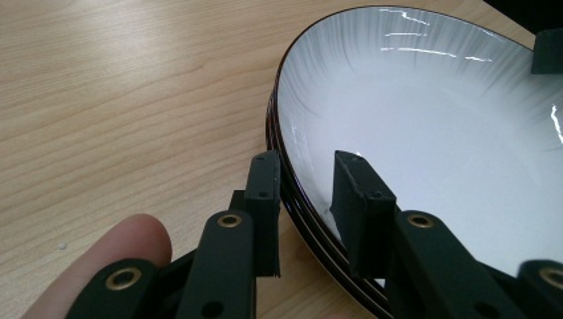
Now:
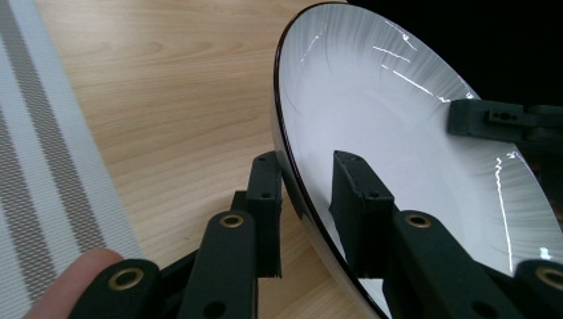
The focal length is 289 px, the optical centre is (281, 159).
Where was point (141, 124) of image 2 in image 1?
[24, 96]
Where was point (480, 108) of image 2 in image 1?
moved
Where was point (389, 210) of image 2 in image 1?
on the gripper
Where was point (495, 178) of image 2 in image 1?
out of view
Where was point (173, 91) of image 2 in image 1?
[81, 49]
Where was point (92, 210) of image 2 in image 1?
out of view
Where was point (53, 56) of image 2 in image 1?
out of view
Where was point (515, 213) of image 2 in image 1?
out of view
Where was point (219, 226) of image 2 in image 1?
on the gripper
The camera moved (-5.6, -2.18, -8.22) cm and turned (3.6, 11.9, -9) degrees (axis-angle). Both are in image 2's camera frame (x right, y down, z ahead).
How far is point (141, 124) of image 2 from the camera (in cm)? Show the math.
Match in image 1: (24, 96)
Lens distortion: small
With the camera's turn undone = (24, 96) rotated by (-3.6, -11.9, 9) degrees = (-86, 48)
Disparity in x = -86 - 141 = -227 px
Pixels from centre = -86 - 281 = -367 px
Depth = (focal length * move right - pixels from centre * move ahead) / disparity = (289 * (-5.6) - (-367) * (-8.22)) / (-227) = (-1618.4 - 3016.74) / (-227) = -4635.14 / (-227) = 20.4 cm
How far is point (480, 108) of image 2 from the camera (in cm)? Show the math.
Match in image 1: it moved, so can't triangulate
Depth by eye ~ 18.3 cm
